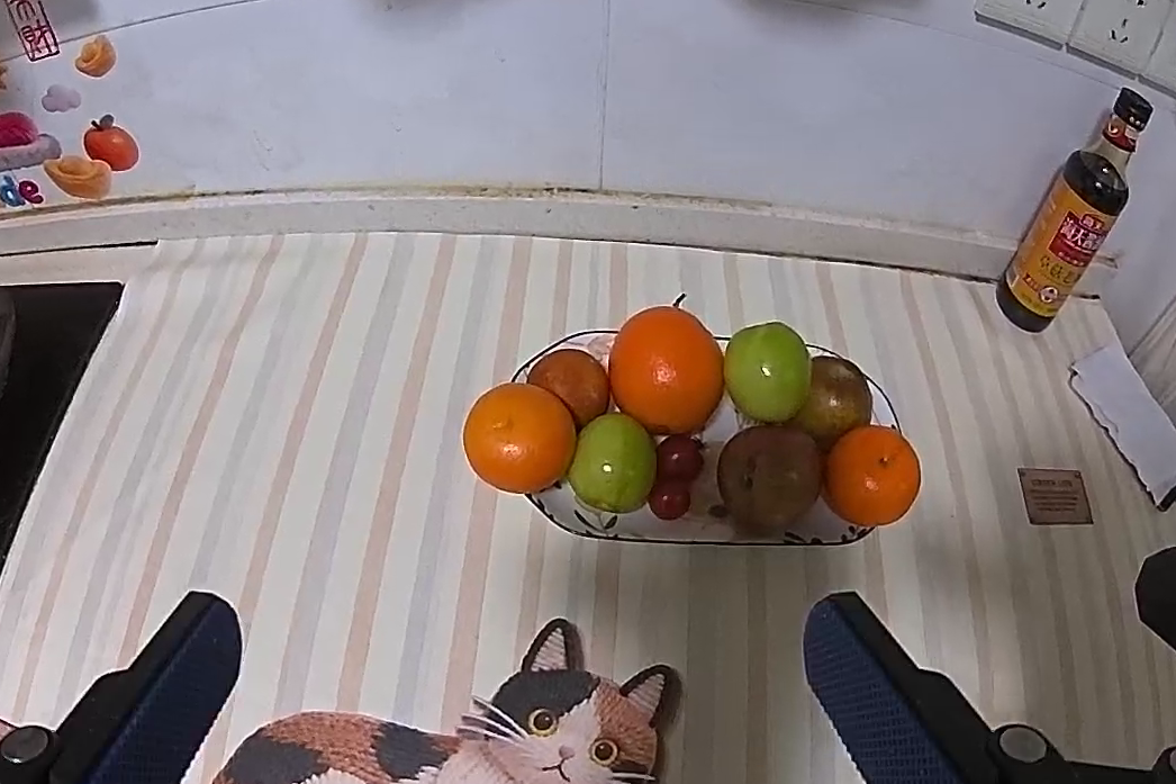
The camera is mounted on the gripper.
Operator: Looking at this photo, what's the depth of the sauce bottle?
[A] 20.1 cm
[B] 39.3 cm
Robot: [B] 39.3 cm
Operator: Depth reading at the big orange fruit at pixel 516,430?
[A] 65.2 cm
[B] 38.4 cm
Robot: [B] 38.4 cm
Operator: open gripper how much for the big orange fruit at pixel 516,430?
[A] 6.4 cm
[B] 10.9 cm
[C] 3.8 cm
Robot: [A] 6.4 cm
